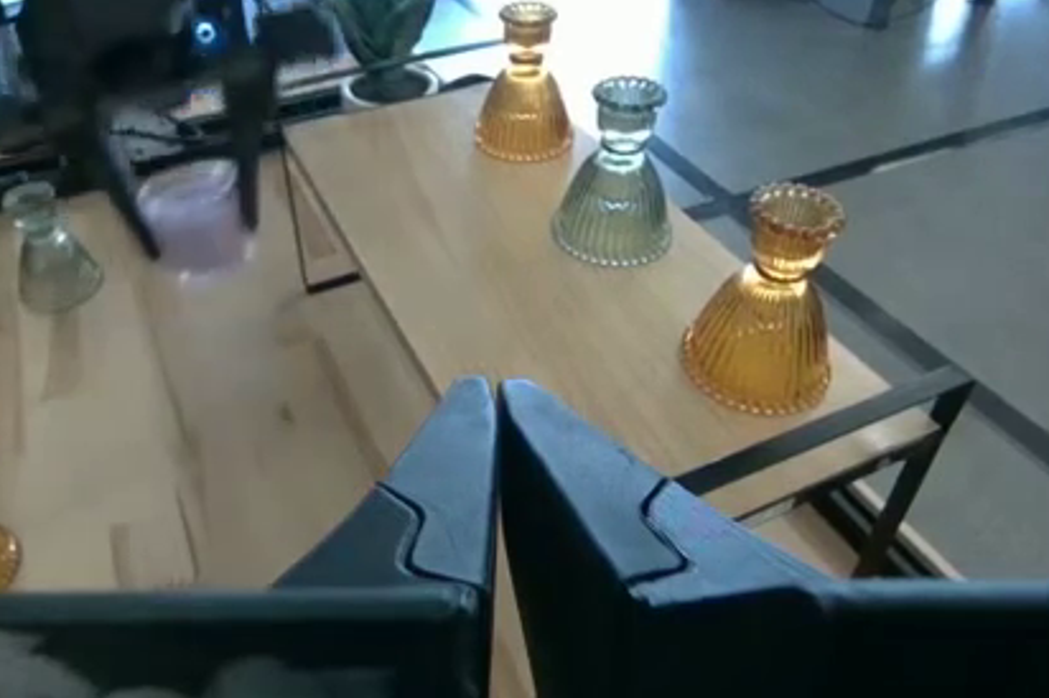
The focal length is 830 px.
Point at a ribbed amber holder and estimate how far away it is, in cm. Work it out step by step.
Location: (754, 337)
Opposite edges: (751, 410), (772, 187)
Apparent span = sqrt((772 - 751)^2 + (410 - 187)^2) = 224 px
Physical span: about 9.9 cm
Depth = focal length * physical span / apparent span = 830 * 9.9 / 224 = 36.7 cm
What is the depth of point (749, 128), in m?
2.563
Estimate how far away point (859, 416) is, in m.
0.328
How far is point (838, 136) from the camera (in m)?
2.520
